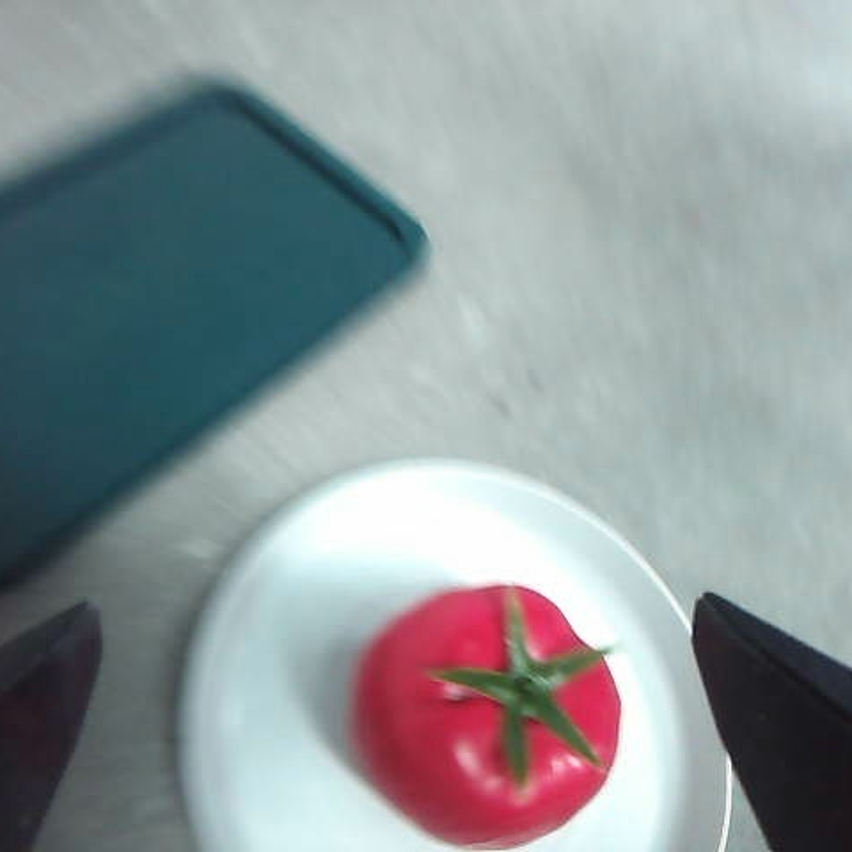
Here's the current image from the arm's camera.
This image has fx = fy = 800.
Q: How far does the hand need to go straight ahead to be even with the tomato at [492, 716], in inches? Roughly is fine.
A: 3 in
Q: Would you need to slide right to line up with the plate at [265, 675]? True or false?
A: false
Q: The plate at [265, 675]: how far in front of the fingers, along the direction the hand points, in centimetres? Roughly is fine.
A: 13 cm
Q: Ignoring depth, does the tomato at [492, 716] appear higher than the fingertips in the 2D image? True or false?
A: false
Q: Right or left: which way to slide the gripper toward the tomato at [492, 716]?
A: right
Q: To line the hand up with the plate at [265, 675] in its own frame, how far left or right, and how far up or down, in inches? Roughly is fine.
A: 2 in to the left, 4 in down
